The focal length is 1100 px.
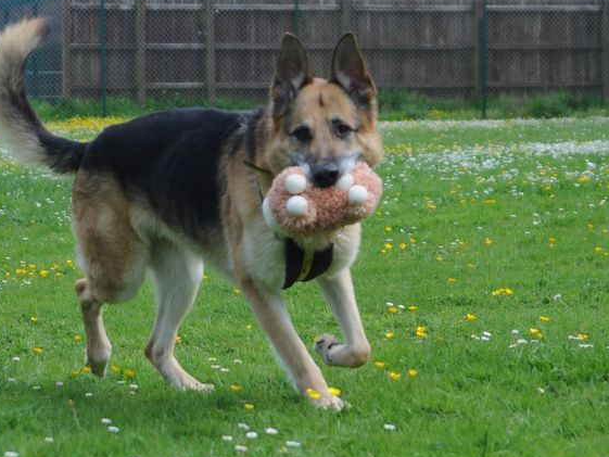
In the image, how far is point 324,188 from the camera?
17.3 ft

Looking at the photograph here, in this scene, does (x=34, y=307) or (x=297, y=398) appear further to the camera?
(x=34, y=307)

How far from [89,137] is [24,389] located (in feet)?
47.0

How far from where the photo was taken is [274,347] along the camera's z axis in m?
5.57

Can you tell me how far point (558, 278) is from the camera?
855 cm

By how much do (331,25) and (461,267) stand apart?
18.4 metres

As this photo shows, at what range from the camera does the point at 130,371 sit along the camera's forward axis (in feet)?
21.3

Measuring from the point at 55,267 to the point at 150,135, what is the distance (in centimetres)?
339

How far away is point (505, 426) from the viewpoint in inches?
193

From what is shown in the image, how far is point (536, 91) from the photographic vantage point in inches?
1117

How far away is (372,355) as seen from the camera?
21.4 ft

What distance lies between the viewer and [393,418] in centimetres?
516

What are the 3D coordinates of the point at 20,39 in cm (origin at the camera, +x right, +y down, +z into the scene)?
(-174, -115, 665)

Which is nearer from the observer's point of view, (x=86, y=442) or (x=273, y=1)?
(x=86, y=442)

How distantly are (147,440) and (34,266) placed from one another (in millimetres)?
4890

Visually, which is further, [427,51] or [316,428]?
[427,51]

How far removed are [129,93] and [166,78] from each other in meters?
0.95

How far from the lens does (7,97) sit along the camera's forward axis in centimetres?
680

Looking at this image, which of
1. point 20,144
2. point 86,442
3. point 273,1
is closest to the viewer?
point 86,442

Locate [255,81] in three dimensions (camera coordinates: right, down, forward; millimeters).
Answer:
(-1175, -3524, 26421)

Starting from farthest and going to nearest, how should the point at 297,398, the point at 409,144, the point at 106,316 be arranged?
the point at 409,144
the point at 106,316
the point at 297,398

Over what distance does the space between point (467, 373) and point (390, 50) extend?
72.9 feet

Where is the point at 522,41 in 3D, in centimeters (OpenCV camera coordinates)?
(552, -472, 2804)
